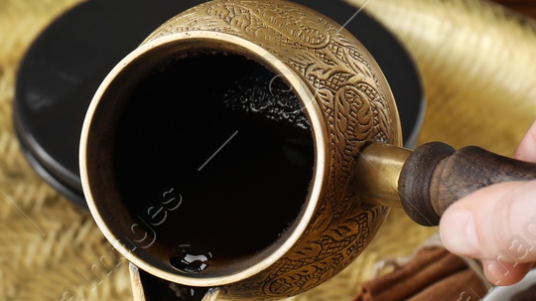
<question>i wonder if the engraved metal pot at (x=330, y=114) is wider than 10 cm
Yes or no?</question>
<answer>no</answer>
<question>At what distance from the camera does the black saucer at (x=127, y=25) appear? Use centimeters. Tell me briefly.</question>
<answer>Depth: 79.1 cm.</answer>
